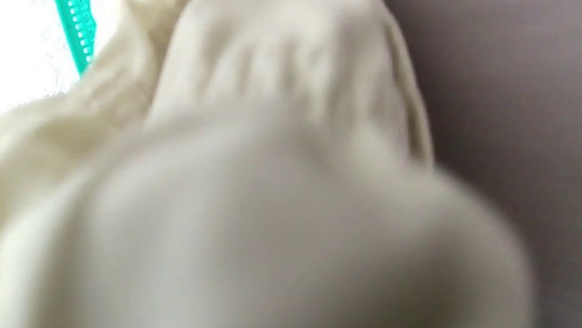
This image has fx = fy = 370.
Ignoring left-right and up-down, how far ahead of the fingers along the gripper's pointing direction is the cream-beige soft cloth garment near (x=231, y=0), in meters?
0.020 meters forward.
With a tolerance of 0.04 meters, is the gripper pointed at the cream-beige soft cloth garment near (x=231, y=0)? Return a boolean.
False
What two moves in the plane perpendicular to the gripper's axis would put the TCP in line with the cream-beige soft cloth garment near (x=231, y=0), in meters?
0.005 meters left, 0.072 meters up.
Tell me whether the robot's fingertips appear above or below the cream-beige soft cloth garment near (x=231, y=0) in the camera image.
Below.
